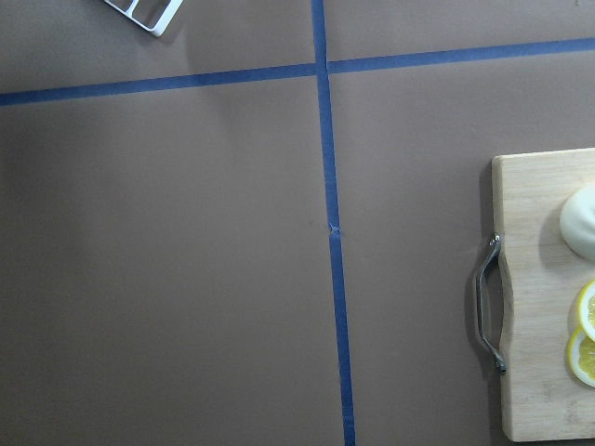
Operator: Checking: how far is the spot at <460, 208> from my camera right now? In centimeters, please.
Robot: 35.7cm
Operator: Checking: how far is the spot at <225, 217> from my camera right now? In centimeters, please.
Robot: 36.5cm
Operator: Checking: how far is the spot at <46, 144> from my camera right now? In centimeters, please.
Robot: 36.6cm
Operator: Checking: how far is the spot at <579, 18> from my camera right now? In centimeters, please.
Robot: 34.1cm
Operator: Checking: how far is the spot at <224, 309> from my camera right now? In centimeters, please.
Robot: 37.1cm
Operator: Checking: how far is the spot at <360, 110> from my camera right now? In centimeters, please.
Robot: 35.4cm
